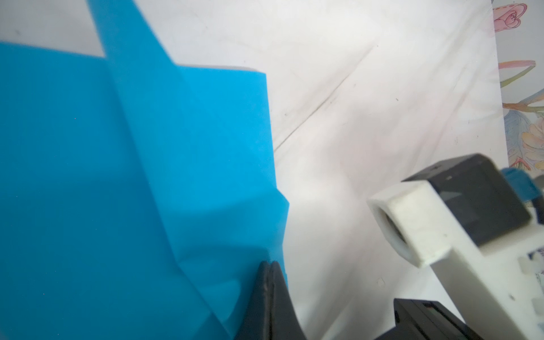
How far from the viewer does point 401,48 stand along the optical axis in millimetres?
179

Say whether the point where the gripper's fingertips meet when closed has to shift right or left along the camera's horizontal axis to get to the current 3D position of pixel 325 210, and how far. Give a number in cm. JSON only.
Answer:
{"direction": "right", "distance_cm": 3.6}

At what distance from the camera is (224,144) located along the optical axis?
8.7 cm

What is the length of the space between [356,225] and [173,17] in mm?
152

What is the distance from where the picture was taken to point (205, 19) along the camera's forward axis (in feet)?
0.286

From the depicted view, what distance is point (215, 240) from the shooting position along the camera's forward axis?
85 mm

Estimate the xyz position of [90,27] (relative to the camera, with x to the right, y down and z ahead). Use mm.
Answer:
(-63, -45, 67)

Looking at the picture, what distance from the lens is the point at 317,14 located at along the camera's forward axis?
4.90 inches

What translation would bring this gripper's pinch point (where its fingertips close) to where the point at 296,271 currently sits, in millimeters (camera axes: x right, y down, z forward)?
(16, 6, 14)

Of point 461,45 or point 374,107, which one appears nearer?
point 374,107

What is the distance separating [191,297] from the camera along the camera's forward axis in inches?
3.15

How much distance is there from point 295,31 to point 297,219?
0.342 ft

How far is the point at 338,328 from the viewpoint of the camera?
123 mm

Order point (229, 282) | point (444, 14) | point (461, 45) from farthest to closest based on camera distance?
point (461, 45) > point (444, 14) > point (229, 282)

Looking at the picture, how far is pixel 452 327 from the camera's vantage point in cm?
10.3

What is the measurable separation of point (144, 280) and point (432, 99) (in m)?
0.287

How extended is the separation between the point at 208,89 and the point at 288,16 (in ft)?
0.228

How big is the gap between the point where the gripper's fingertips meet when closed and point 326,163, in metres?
0.070

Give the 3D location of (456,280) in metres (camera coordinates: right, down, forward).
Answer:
(0.083, 0.047, 0.083)

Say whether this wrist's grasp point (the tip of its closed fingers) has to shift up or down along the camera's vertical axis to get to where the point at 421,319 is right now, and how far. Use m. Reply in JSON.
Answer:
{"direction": "down", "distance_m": 0.032}

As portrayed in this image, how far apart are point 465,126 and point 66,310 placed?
0.397m

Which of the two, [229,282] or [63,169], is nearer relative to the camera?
[63,169]

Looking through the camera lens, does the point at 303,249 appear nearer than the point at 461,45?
Yes

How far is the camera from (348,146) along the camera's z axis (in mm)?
134

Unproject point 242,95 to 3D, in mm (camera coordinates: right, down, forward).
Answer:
(-13, -32, 93)

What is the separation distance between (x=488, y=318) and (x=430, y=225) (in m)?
0.045

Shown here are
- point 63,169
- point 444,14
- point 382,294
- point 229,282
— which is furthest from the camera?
point 444,14
